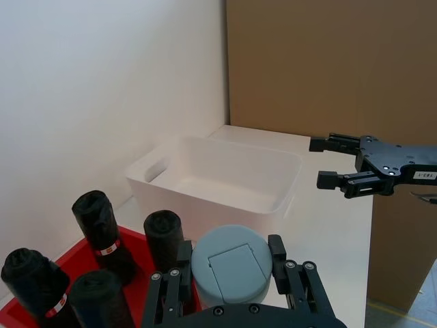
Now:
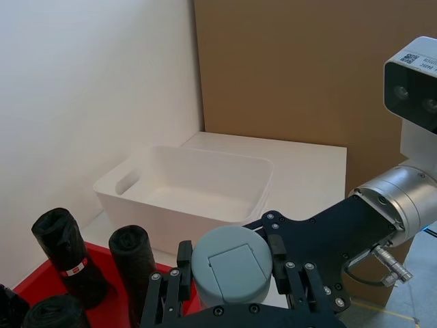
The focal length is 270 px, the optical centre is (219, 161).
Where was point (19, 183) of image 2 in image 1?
[58, 165]
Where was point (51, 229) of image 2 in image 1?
[89, 210]
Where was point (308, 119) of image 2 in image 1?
[338, 116]
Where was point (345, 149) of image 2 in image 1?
hidden
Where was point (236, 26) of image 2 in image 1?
[268, 18]
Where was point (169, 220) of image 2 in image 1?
[197, 208]
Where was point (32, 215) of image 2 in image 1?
[68, 196]
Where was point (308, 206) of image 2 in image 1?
[335, 203]
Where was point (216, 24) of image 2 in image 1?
[247, 16]
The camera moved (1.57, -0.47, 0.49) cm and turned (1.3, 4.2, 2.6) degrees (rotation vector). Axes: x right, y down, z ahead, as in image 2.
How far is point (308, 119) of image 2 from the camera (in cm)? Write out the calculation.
Same point in image 1: (338, 116)
Lens distortion: small
Without the rotation = (338, 116) rotated by (-1.3, -4.2, -2.6) degrees = (313, 119)
Shift in x = 313 - 308 = 5 px, too small to triangulate
Depth by eye: about 79.5 cm
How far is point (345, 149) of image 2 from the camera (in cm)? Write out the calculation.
Same point in image 1: hidden, so can't triangulate
Depth by eye: about 78.1 cm
